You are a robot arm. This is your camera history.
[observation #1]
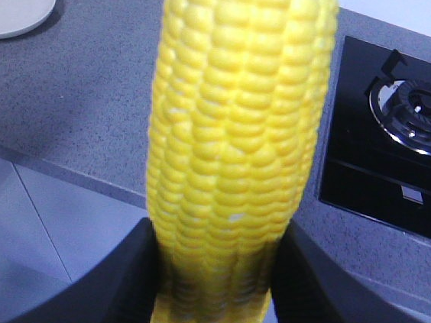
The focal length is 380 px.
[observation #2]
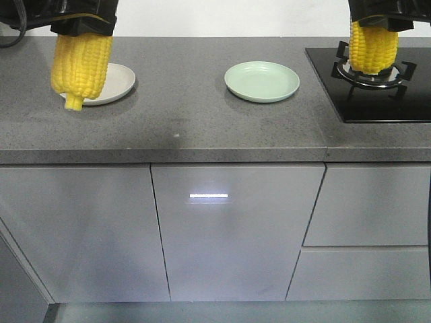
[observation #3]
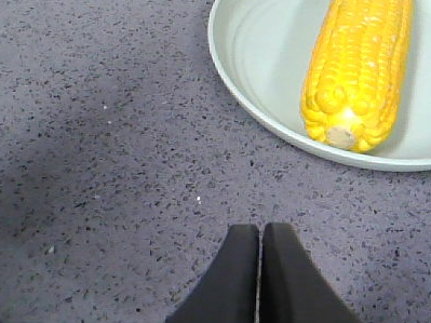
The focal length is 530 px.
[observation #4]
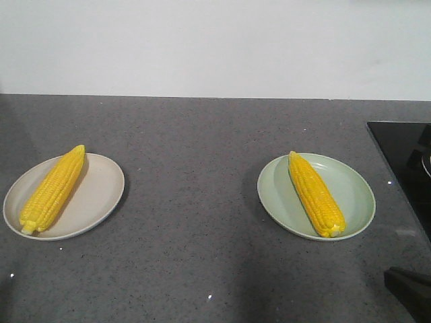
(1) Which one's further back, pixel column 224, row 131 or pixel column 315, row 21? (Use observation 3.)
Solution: Pixel column 315, row 21 is further.
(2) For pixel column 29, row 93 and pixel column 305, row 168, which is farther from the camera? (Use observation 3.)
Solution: Pixel column 29, row 93.
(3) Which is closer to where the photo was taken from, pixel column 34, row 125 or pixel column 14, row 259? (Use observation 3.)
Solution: Pixel column 14, row 259 is the nearer one.
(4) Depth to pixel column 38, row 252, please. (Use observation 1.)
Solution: It's about 84.6 cm away.
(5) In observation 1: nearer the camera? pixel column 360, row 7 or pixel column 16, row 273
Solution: I'd say pixel column 360, row 7.
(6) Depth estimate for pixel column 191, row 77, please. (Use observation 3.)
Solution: It's 31.5 cm away.
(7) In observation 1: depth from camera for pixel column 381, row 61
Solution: 67.9 cm, roughly.
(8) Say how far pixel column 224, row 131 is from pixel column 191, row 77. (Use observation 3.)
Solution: Straight line: 4.7 cm.
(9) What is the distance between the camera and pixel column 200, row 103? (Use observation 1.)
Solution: Around 8.2 cm.
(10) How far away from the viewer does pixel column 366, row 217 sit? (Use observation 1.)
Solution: That's 48.8 cm.
